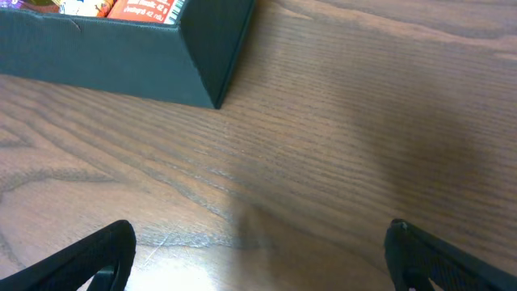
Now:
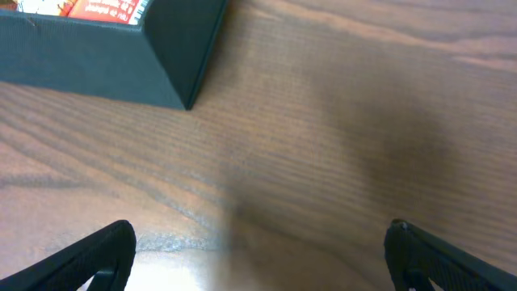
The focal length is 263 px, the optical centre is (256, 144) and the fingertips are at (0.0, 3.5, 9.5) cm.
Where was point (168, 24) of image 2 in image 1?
[201, 23]
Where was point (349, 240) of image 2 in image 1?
[379, 243]
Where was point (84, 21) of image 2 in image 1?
[124, 21]
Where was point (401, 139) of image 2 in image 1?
[436, 140]
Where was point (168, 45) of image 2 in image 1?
[201, 44]
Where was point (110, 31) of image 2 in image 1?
[147, 30]
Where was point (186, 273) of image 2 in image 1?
[215, 270]
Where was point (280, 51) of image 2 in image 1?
[309, 50]
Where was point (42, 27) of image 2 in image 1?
[85, 28]
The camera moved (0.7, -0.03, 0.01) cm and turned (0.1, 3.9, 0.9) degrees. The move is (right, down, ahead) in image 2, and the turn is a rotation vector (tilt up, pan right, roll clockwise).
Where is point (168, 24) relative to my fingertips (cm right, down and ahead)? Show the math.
Same point in image 1: (201, 23)
Lens distortion: small
Without the rotation = (201, 23) rotated by (-0.1, -3.9, -0.9) degrees = (180, 23)
Disparity in x = 180 - 168 = 12 px
Pixels from centre = 180 - 256 = -76 px
Depth = (focal length · move right - pixels from centre · move ahead) / disparity = (263 · 0.7 - (-76) · 0.01) / 12 = (184.1 - (-0.76)) / 12 = 184.86 / 12 = 15.4 cm
Right of the camera = (x - centre x) · depth / focal length = (168 - 256) · 15.4 / 263 = -5.2 cm
Down from the camera = (y - centre y) · depth / focal length = (24 - 144) · 15.4 / 263 = -7.0 cm
From the fingertips = (right, down, depth) - fingertips = (-5.2, -7.0, 15.4) - (0.0, 3.5, 9.5) = (-5.2, -10.5, 5.9) cm
Between the fingers? no
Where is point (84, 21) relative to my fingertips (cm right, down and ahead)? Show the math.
Same point in image 1: (124, 21)
Lens distortion: small
Without the rotation = (124, 21) rotated by (-0.1, -3.9, -0.9) degrees = (99, 19)
Disparity in x = 99 - 84 = 15 px
Pixels from centre = 99 - 256 = -157 px
Depth = (focal length · move right - pixels from centre · move ahead) / disparity = (263 · 0.7 - (-157) · 0.01) / 15 = (184.1 - (-1.57)) / 15 = 185.67 / 15 = 12.4 cm
Right of the camera = (x - centre x) · depth / focal length = (84 - 256) · 12.4 / 263 = -8.1 cm
Down from the camera = (y - centre y) · depth / focal length = (21 - 144) · 12.4 / 263 = -5.8 cm
From the fingertips = (right, down, depth) - fingertips = (-8.1, -5.8, 12.4) - (0.0, 3.5, 9.5) = (-8.1, -9.3, 2.9) cm
Between the fingers? no
